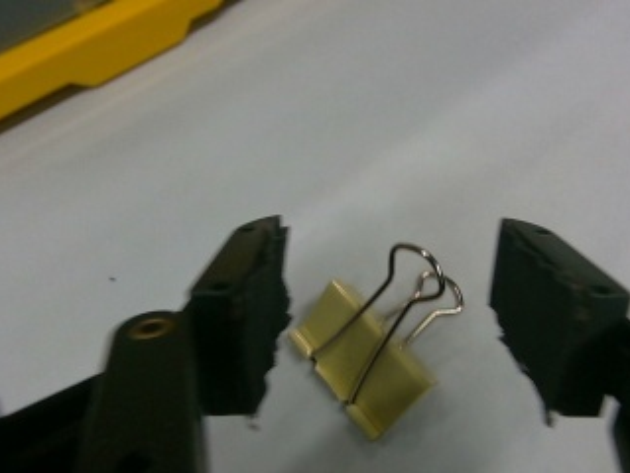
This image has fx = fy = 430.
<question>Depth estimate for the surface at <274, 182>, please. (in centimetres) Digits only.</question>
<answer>17.8</answer>
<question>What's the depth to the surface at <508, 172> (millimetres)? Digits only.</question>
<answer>167</answer>
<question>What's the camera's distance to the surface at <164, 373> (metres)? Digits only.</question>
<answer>0.060</answer>
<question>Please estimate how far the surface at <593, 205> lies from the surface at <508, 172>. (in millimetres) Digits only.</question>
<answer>34</answer>
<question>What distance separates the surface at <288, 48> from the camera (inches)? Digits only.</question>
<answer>8.5</answer>
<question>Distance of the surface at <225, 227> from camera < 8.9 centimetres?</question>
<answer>No.</answer>
